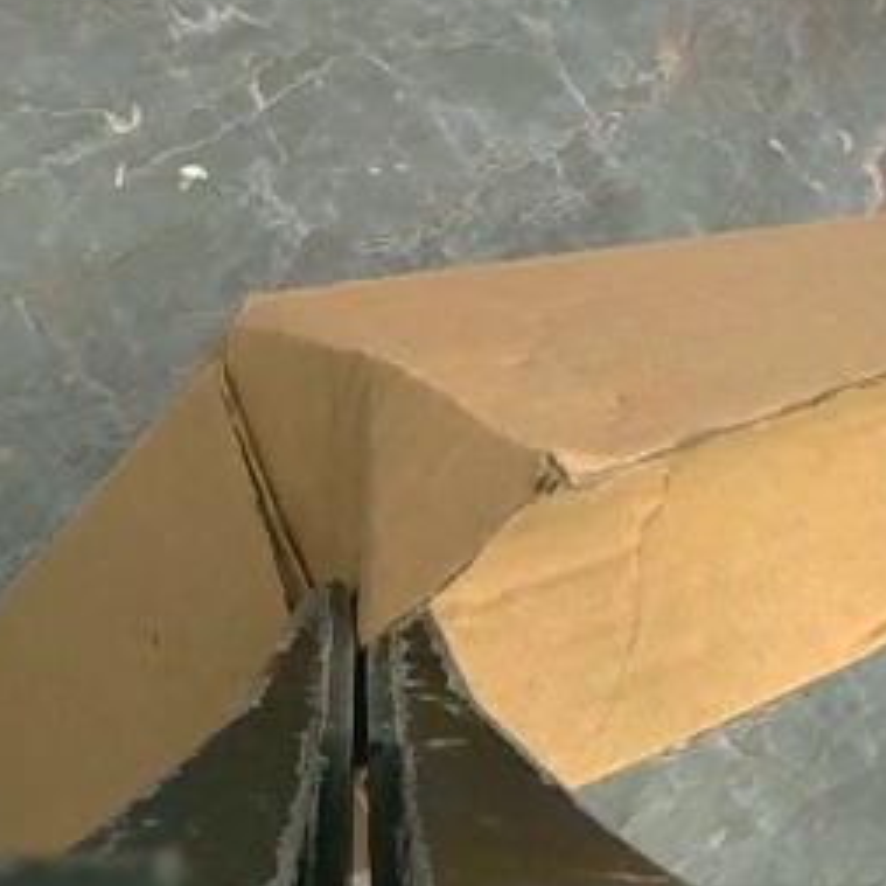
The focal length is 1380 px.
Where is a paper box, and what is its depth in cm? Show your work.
Pixel: (807, 520)
Edges: (667, 245), (729, 717)
Span in pixels = sqrt((729 - 667)**2 + (717 - 245)**2) = 476 px
True span ~ 7.1 cm
Depth = focal length * true span / span in pixels = 1380 * 7.1 / 476 = 20.6 cm
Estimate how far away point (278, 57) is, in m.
0.431
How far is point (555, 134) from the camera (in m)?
0.484
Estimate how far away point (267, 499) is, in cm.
16.0
